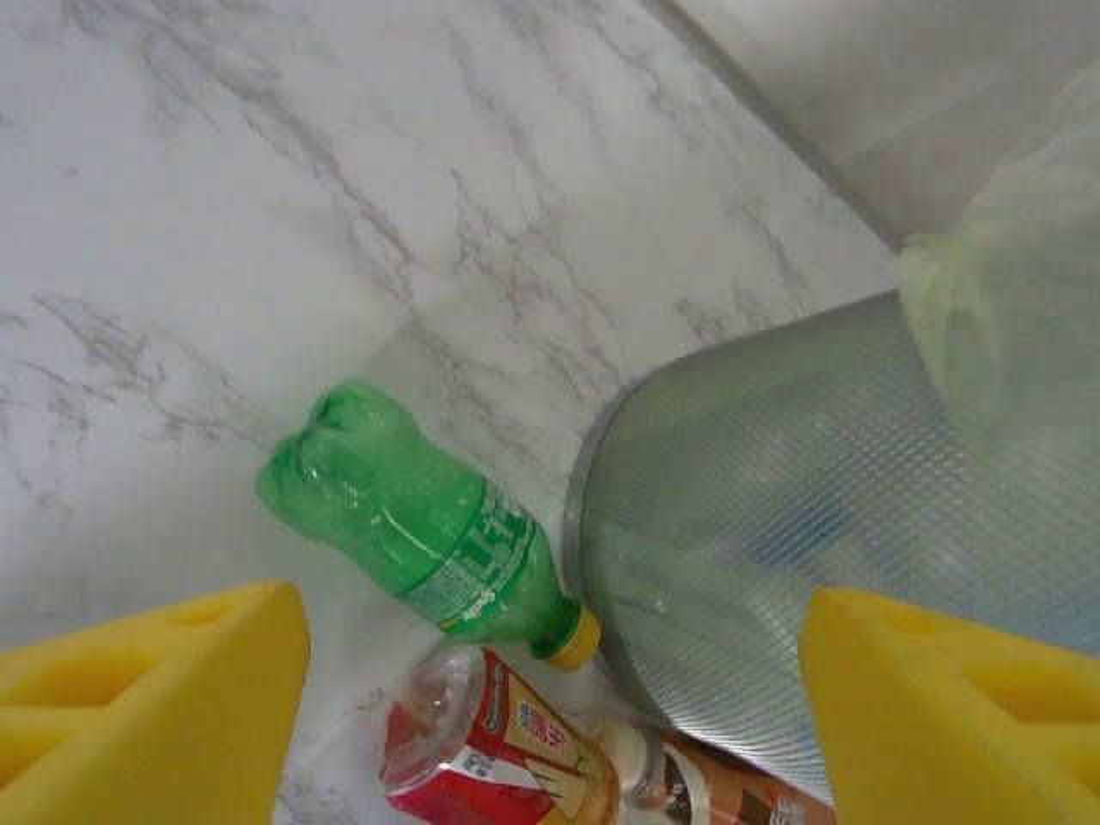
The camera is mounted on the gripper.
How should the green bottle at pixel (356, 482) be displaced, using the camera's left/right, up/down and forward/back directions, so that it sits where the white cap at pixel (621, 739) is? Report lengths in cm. 10.5 to the right, 13.4 down and 8.0 forward
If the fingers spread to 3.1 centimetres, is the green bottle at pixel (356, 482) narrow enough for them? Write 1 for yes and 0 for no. 0
